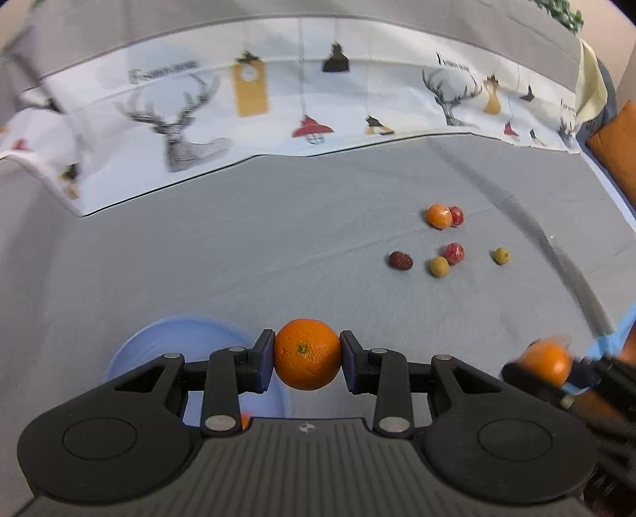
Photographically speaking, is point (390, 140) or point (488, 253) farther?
point (390, 140)

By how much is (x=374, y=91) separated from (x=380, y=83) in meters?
0.02

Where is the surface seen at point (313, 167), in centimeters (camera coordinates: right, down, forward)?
(0.6, -15.8, 46.0)

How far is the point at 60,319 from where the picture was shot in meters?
0.26

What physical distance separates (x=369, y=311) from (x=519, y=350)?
8.78 inches

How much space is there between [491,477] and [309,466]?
36mm

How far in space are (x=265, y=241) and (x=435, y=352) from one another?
0.822ft

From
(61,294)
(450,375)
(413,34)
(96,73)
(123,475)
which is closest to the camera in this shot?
(123,475)

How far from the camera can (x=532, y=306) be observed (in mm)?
348

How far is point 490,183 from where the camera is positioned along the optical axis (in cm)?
47.4

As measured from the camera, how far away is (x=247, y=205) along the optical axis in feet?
1.33

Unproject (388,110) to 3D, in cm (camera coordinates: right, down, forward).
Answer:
(16.8, -32.8, 54.9)

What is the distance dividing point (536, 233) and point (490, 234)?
11.2 centimetres

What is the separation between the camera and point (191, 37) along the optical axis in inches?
14.28

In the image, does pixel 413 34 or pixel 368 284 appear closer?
pixel 368 284

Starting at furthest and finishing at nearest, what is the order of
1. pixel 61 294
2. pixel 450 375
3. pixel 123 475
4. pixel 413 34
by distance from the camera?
pixel 413 34 > pixel 61 294 > pixel 450 375 > pixel 123 475

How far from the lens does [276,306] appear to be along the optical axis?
0.33m

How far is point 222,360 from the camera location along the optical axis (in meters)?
0.09

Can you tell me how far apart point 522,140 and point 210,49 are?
0.81m

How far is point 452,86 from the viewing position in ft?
1.75

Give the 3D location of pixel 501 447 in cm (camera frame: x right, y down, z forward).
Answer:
(4.1, 3.9, 4.4)

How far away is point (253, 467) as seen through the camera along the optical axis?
4.6 cm

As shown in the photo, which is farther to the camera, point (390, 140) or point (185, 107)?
point (390, 140)
